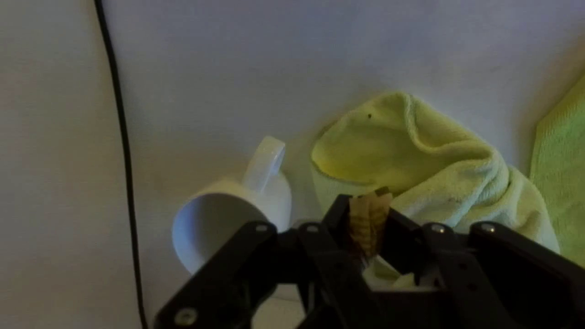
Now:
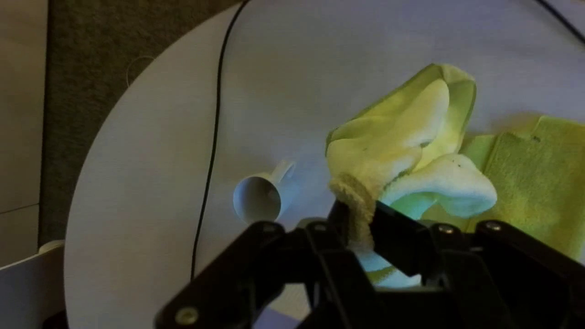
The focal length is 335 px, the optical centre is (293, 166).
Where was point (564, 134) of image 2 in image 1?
out of view
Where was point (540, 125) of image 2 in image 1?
out of view
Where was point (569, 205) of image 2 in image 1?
out of view
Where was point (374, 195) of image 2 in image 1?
moved
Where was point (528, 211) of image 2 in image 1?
out of view
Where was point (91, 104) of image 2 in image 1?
out of view
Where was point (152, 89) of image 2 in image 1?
out of view
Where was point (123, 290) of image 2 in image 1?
out of view
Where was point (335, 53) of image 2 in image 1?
out of view
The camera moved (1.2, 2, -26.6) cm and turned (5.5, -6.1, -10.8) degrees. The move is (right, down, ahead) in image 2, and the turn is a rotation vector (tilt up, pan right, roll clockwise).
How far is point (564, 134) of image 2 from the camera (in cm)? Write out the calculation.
In image 1: out of view, so can't triangulate
Depth by eye ~ 45.0 cm
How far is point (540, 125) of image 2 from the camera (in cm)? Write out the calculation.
In image 1: out of view, so can't triangulate
Depth by eye ~ 45.5 cm
